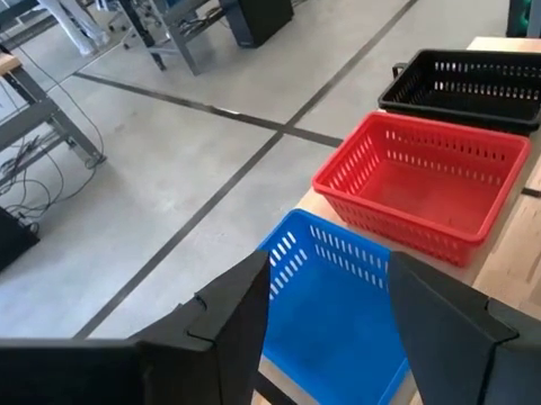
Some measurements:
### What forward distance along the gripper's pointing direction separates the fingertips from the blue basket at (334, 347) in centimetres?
14.2

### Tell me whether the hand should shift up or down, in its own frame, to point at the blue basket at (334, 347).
down

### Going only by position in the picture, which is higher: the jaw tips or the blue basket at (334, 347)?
the jaw tips

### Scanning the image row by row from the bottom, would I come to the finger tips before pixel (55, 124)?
yes

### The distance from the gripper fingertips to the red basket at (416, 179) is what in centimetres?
29.7

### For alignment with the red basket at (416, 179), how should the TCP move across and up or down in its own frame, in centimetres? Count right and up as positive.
10.8, -4.9

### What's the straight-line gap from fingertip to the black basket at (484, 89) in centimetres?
41.2

